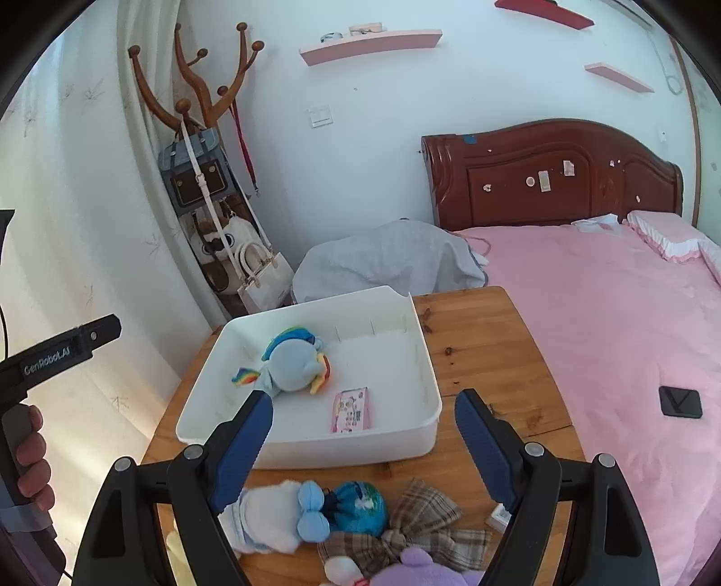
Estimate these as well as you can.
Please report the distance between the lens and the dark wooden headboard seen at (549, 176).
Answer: I'd estimate 30.3 in.
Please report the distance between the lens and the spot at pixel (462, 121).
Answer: I'd estimate 30.5 in.
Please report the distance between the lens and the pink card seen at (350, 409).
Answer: I'd estimate 13.0 in.
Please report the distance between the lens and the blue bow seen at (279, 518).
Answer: I'd estimate 7.3 in.
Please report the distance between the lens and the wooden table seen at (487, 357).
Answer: I'd estimate 14.4 in.
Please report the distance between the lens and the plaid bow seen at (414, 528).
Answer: I'd estimate 7.5 in.
